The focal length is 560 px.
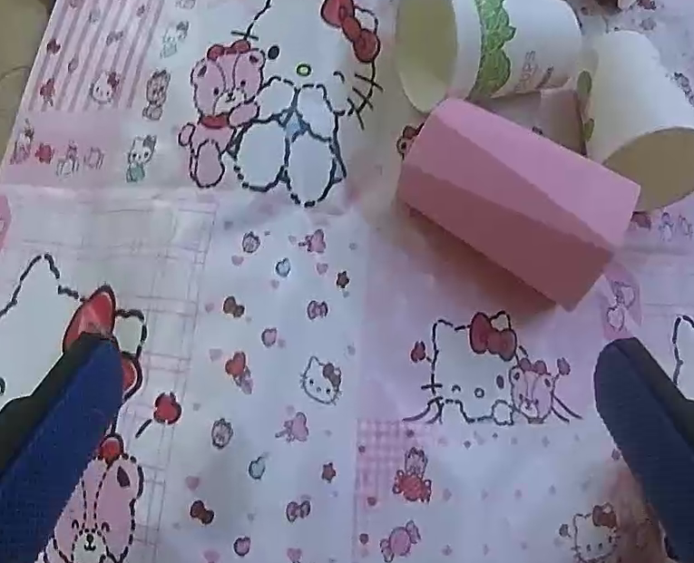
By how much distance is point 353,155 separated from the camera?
0.866 ft

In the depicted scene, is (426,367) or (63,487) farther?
(426,367)

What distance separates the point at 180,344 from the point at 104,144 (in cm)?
11.8

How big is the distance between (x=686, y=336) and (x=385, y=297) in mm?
165

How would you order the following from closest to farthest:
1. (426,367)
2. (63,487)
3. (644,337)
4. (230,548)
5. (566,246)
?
(63,487) < (230,548) < (566,246) < (426,367) < (644,337)

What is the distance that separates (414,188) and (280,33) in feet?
0.38

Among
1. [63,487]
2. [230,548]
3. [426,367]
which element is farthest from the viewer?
[426,367]

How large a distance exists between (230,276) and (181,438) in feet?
0.23

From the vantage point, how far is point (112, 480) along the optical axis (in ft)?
0.62

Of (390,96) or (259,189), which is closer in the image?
(259,189)

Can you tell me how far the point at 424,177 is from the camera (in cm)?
23.0

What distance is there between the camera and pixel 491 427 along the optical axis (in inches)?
8.96

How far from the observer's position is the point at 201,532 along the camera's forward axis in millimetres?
186

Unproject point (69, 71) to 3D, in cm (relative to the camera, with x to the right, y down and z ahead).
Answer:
(-16.0, -11.3, 27.4)

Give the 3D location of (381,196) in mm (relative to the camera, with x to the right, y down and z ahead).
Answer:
(16, -40, 262)

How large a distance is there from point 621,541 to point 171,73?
0.31m

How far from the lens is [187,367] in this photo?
0.21m

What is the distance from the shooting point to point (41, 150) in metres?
0.26

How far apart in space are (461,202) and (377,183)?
51 millimetres

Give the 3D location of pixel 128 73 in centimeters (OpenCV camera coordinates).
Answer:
(-11.9, -10.8, 26.9)

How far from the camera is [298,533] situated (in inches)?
7.69

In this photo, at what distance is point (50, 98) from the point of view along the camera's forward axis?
270mm

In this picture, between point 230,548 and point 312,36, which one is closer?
point 230,548
